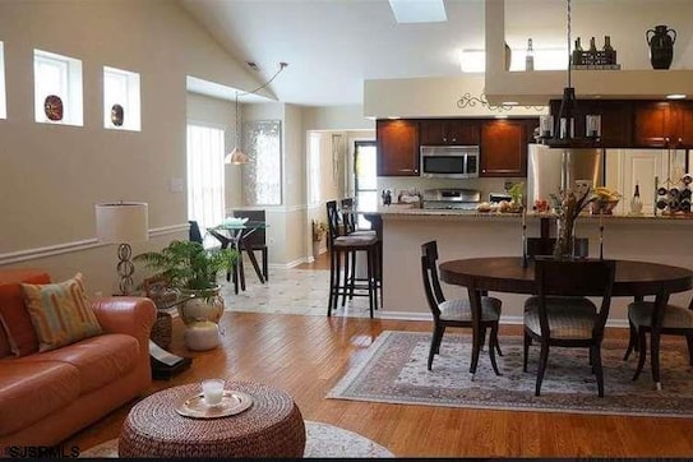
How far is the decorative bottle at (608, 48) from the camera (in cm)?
549.2
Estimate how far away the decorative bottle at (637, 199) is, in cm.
583.2
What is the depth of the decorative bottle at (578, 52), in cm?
552.3
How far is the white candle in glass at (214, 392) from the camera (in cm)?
261.5
